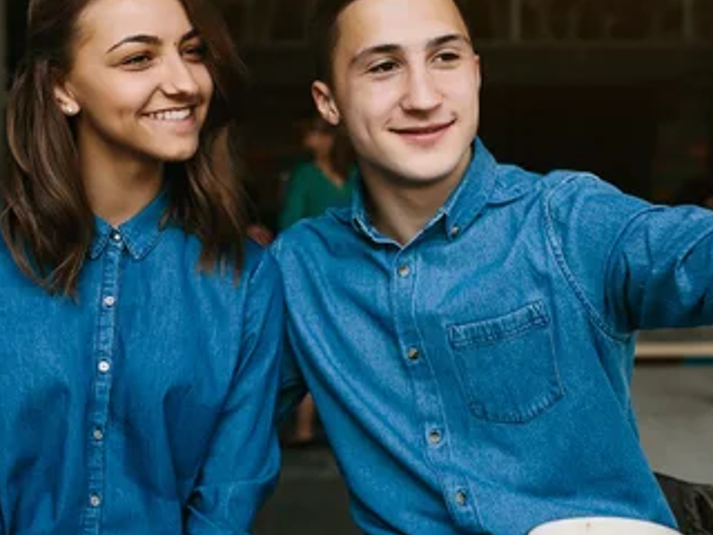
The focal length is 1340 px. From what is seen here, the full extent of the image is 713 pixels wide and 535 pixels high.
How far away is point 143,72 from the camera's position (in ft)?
5.76

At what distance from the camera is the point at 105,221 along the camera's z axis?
179cm

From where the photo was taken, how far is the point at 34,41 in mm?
1821

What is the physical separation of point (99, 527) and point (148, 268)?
339 mm

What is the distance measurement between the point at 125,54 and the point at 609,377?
0.75 metres

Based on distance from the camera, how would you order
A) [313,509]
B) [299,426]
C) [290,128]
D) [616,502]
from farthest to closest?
1. [290,128]
2. [299,426]
3. [313,509]
4. [616,502]

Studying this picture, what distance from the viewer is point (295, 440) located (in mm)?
6503

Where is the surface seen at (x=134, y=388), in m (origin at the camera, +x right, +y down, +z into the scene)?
(-0.28, 0.15, 1.69)

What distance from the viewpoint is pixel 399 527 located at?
1680 millimetres

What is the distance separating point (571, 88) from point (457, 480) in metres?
12.6

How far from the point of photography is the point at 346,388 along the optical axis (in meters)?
1.71

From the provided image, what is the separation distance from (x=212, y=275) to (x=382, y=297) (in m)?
0.23

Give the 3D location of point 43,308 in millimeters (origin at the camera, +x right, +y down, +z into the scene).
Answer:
(-398, 52, 1709)

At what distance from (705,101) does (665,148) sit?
149 centimetres

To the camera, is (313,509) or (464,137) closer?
(464,137)

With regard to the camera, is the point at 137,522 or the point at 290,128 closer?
the point at 137,522

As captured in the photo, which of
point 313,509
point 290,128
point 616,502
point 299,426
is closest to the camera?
point 616,502

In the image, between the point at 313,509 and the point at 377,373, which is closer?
the point at 377,373

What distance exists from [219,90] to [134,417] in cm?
47

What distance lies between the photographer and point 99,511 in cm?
167

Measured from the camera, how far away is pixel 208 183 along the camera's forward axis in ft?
6.04

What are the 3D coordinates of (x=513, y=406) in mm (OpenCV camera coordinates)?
(195, 173, 1661)

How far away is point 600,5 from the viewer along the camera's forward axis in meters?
12.3
